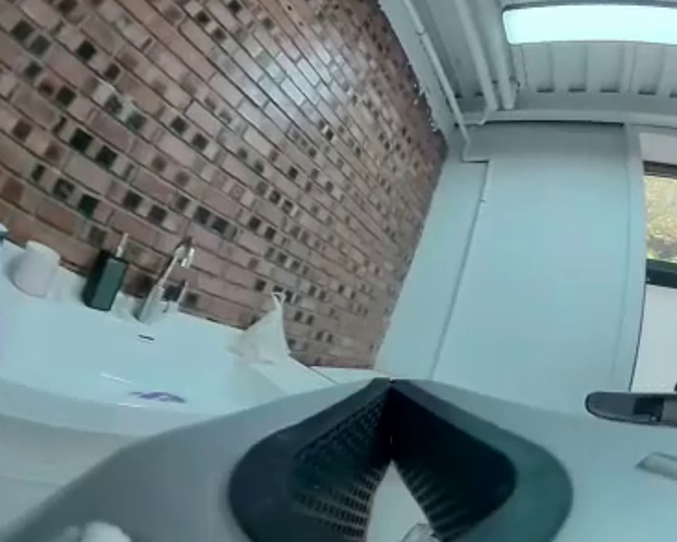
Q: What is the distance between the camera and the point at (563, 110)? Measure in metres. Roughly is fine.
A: 1.33
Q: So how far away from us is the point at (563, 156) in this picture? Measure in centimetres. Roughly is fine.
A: 138
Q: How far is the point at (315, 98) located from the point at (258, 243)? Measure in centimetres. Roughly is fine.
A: 60
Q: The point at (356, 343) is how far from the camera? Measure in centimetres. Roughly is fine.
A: 155
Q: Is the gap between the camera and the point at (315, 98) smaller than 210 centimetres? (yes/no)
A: yes
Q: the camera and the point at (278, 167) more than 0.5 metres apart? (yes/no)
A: yes
